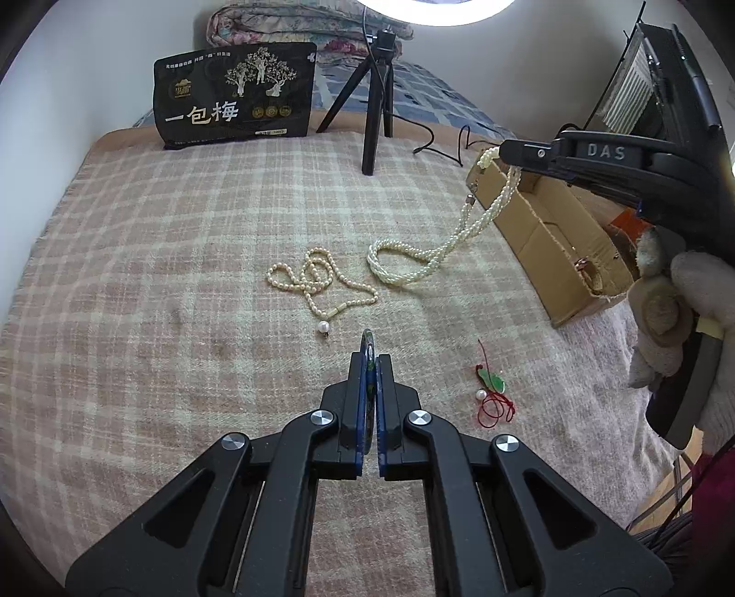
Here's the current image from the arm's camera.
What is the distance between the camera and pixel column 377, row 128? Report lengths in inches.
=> 12.8
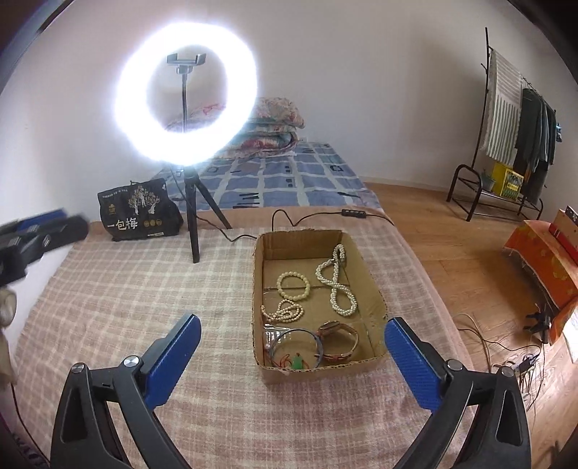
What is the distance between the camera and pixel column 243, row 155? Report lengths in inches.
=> 42.2
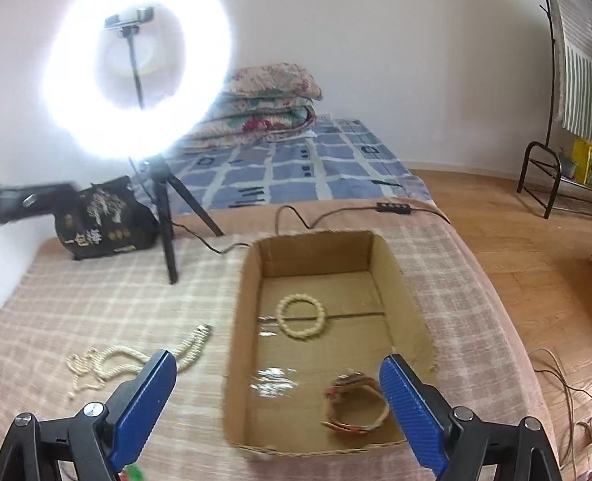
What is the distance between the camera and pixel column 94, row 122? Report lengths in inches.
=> 11.8
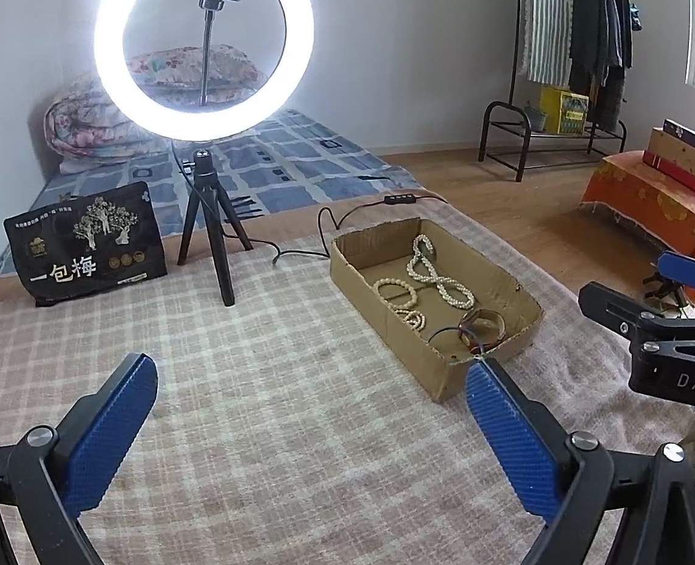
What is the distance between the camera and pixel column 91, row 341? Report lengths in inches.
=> 15.6
